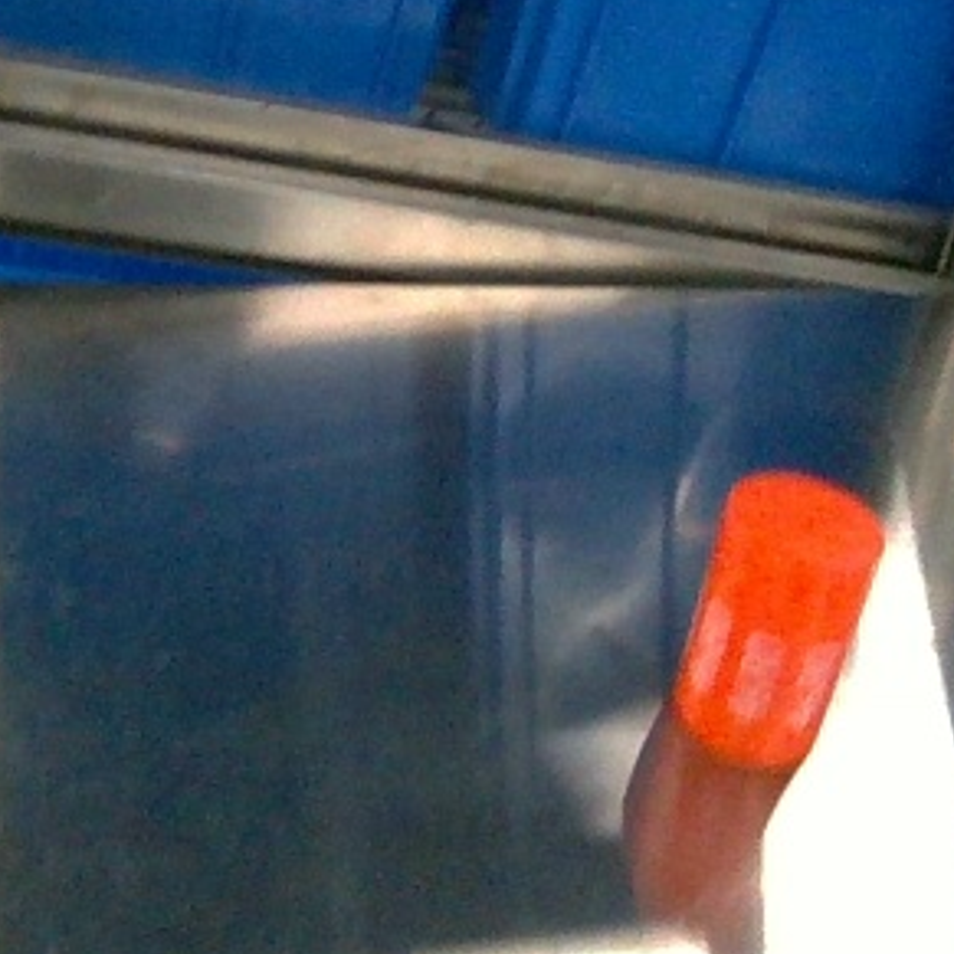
At full length, the big round orange capacitor at x=798, y=555 measures close to 9.4 cm.
The big round orange capacitor at x=798, y=555 appears at a camera distance of 38.8 cm.
